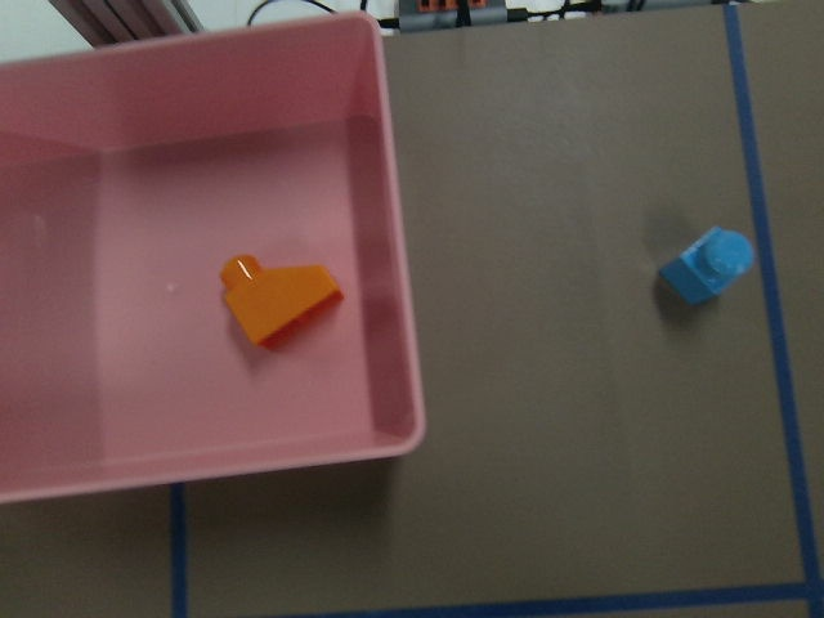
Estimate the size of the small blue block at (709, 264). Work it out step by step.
Real size ~ 5.4 cm
Edges: (677, 291), (745, 237)
Size in the image = sqrt((745 - 677)**2 + (291 - 237)**2) = 87 px
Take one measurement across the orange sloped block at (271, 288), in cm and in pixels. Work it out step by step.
Real size ~ 5.2 cm
Edges: (235, 314), (303, 266)
Size in the image = sqrt((303 - 235)**2 + (314 - 266)**2) = 83 px
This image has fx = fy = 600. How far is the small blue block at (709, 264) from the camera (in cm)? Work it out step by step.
Distance = focal length * real size / size in the image = 600 * 5.4 / 87 = 37.2 cm
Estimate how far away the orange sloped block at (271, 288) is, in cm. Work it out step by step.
Distance = focal length * real size / size in the image = 600 * 5.2 / 83 = 37.6 cm
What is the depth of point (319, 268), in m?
0.372
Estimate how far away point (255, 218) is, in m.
0.415
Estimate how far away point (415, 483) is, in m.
0.382
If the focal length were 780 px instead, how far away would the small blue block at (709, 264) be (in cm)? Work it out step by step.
Distance = focal length * real size / size in the image = 780 * 5.4 / 87 = 48.4 cm
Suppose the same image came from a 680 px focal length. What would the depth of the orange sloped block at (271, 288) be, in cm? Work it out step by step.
Distance = focal length * real size / size in the image = 680 * 5.2 / 83 = 42.6 cm
